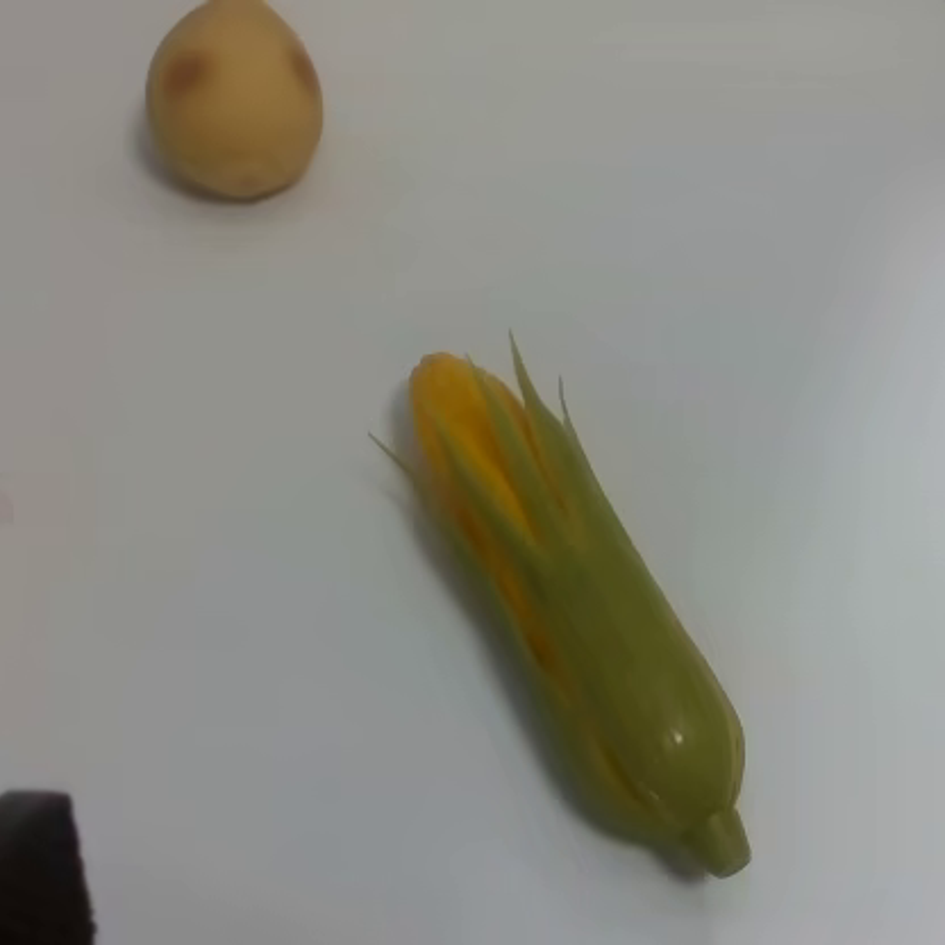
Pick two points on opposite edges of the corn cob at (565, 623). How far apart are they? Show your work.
Physical span: about 4.6 cm
Endpoints: (515, 652), (651, 574)
Apparent span = sqrt((651 - 515)^2 + (652 - 574)^2) = 157 px
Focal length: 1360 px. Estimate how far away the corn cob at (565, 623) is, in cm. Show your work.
Distance = focal length * physical span / apparent span = 1360 * 4.6 / 157 = 39.8 cm
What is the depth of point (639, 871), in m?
0.383
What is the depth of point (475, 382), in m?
0.434
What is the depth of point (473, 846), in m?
0.383
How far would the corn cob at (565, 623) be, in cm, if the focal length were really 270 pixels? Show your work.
Distance = focal length * physical span / apparent span = 270 * 4.6 / 157 = 7.9 cm
